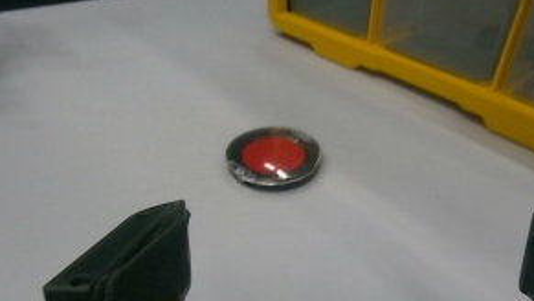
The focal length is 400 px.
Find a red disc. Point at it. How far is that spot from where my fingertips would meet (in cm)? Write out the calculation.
Where the fingertips would meet: pixel (346, 222), depth ≈ 11.2 cm
Red disc: pixel (274, 153), depth ≈ 25.8 cm
Forward = object depth - fingertip depth = 25.8 - 11.2 = 14.6 cm
Right of the fingertips ≈ -3.5 cm
Down from the fingertips ≈ -3.6 cm
Total distance = sqrt(forward^2 + right^2 + down^2) = sqrt(14.6^2 + (-3.5)^2 + (-3.6)^2) = 15.4 cm
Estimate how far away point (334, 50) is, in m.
0.381
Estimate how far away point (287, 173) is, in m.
0.243
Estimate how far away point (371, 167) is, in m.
0.263
